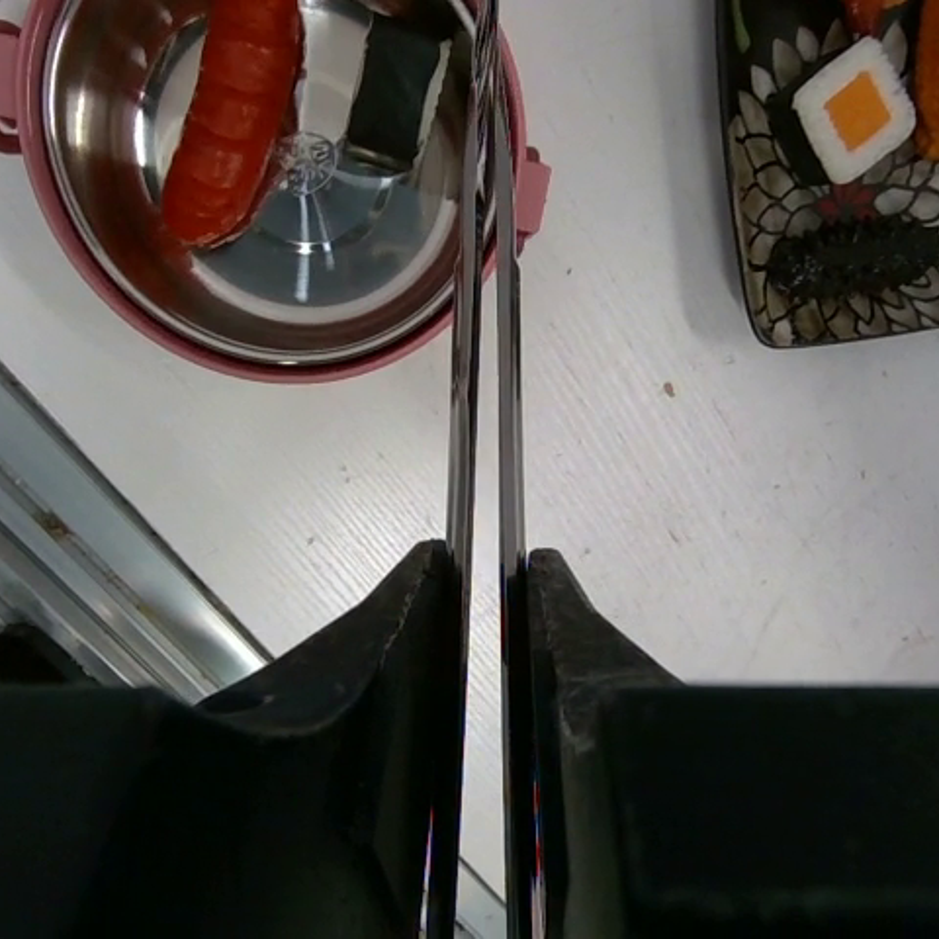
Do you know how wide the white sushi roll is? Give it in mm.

41 mm.

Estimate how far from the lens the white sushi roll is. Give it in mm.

280 mm.

